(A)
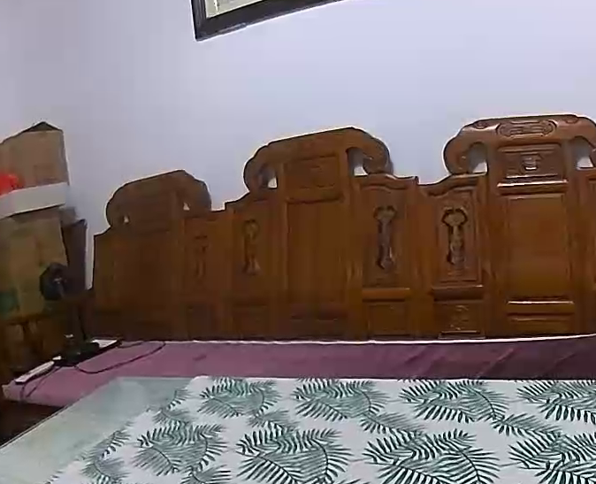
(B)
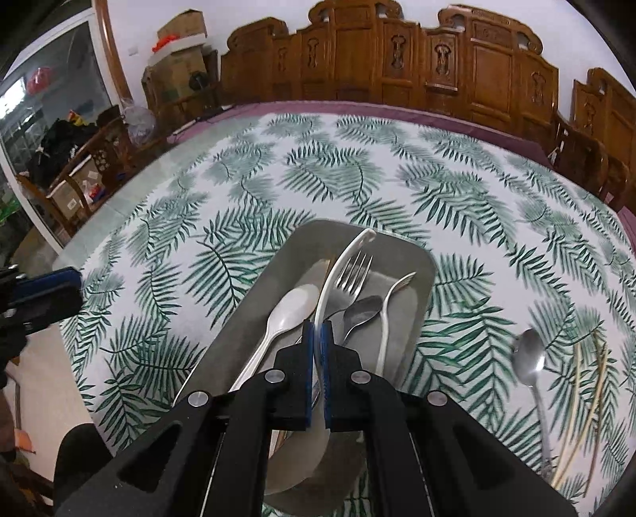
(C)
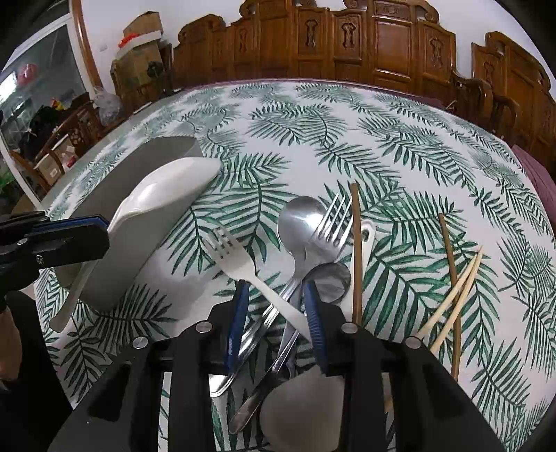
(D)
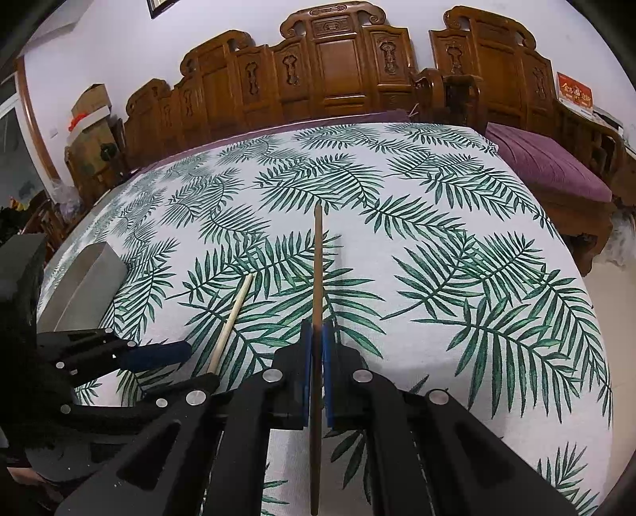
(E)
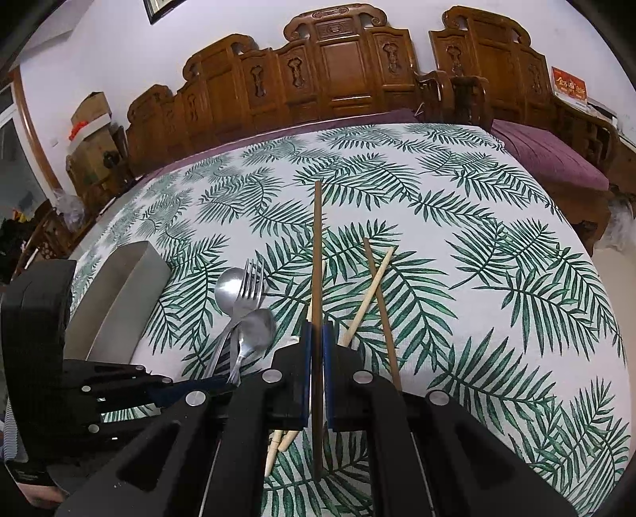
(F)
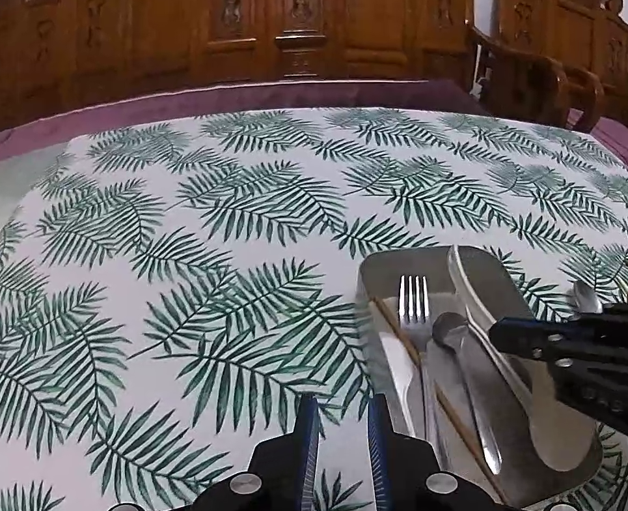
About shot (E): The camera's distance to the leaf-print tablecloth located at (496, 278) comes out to 0.18 m.
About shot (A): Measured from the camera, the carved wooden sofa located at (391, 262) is 1.69 m away.
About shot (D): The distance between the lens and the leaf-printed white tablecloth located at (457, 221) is 0.22 m.
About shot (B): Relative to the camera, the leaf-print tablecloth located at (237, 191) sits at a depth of 0.37 m.
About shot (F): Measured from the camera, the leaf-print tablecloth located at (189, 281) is 0.36 m away.
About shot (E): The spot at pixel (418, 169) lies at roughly 0.33 m from the camera.
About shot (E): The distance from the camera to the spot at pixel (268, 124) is 1.14 m.
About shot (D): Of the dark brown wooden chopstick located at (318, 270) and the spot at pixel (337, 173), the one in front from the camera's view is the dark brown wooden chopstick located at (318, 270).
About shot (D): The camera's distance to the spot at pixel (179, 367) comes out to 0.17 m.
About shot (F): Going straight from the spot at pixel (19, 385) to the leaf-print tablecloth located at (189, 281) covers 0.19 m.
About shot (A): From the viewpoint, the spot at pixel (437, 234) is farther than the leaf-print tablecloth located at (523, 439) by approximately 0.95 m.
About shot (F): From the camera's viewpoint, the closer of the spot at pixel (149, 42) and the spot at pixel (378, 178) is the spot at pixel (378, 178).
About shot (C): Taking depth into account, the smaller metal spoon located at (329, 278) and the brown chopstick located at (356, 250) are 0.03 m apart.
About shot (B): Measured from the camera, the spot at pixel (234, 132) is 0.60 m away.
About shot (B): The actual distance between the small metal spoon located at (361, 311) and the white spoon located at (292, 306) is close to 0.06 m.
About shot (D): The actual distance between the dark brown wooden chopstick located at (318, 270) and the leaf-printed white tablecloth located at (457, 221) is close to 0.16 m.
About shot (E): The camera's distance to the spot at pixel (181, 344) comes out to 0.21 m.
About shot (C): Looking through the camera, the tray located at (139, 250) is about 0.17 m away.
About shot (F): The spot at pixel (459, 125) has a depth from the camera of 0.68 m.
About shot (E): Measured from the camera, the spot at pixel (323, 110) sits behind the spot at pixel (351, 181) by 0.70 m.
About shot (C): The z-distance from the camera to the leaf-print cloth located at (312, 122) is 0.31 m.
